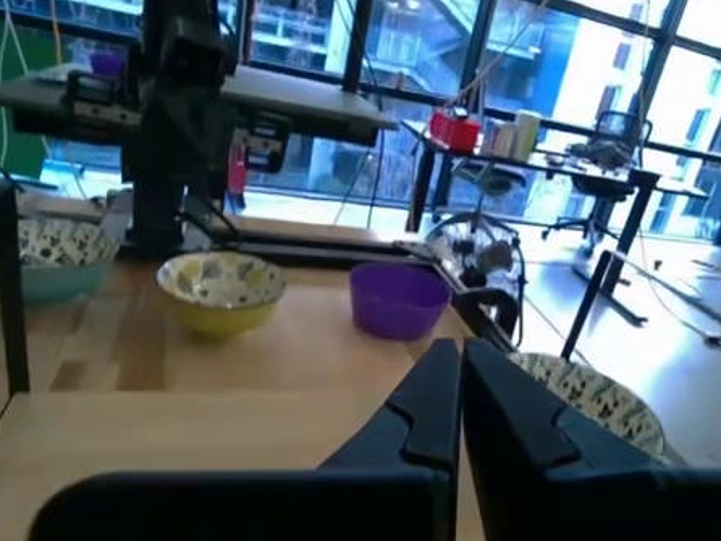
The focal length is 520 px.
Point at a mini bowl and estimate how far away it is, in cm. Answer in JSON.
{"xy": [589, 390], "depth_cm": 38.0}
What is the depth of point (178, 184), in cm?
60.7
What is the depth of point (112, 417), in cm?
32.0
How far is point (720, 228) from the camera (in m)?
4.09
